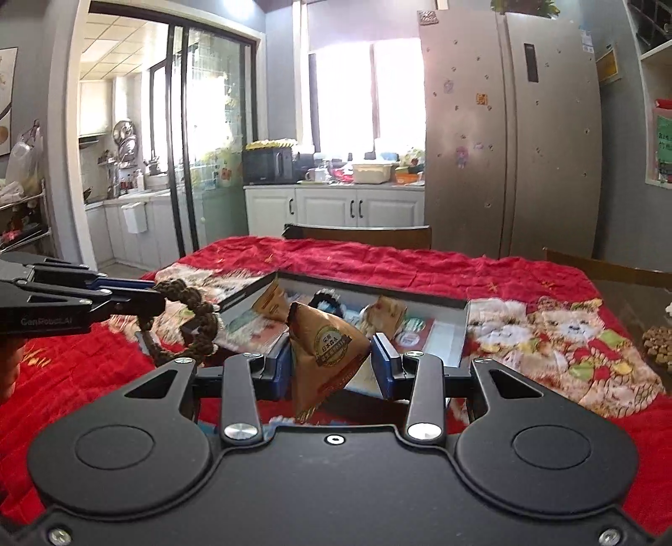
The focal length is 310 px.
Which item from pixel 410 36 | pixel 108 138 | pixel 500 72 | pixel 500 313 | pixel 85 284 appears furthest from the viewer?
pixel 108 138

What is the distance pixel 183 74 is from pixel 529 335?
222.5 cm

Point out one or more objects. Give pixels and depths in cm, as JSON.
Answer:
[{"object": "red cloth", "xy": [420, 265], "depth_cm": 62.6}]

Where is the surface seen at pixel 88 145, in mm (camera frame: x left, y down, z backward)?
(3161, -1525, -2866)

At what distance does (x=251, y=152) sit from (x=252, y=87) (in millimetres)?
661

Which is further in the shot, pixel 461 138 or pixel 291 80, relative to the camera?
pixel 291 80

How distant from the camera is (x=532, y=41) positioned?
954 millimetres

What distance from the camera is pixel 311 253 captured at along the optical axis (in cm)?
71.8

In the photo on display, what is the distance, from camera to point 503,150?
1.215m

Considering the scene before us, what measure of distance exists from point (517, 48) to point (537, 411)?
1.616 m

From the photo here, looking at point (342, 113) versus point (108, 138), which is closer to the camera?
point (342, 113)

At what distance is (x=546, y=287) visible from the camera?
0.488 meters

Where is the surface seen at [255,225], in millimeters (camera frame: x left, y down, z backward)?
(609, -303, -2347)

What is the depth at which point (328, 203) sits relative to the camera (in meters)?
2.040

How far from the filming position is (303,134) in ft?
7.732

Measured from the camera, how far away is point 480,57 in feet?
3.601

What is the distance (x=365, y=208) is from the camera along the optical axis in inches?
76.88

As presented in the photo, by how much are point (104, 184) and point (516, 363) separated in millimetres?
4497
